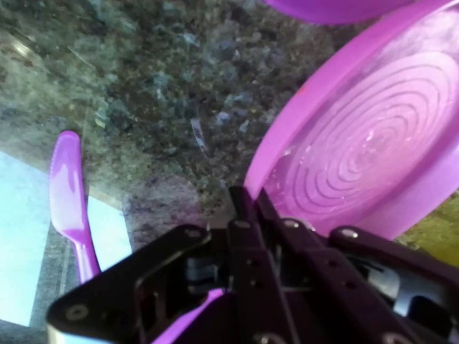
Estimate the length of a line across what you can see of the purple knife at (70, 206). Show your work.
Real size ≈ 2.3 cm
Endpoints: (51, 210), (86, 204)
Size in pixels = sqrt((86 - 51)^2 + (210 - 204)^2) = 36 px
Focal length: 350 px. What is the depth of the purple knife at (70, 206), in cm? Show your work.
Depth = focal length * real size / size in pixels = 350 * 2.3 / 36 = 22.4 cm
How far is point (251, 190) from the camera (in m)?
0.157
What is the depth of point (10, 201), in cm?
21.7
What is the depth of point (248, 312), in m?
0.076
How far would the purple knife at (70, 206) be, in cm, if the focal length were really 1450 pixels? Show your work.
Depth = focal length * real size / size in pixels = 1450 * 2.3 / 36 = 92.6 cm
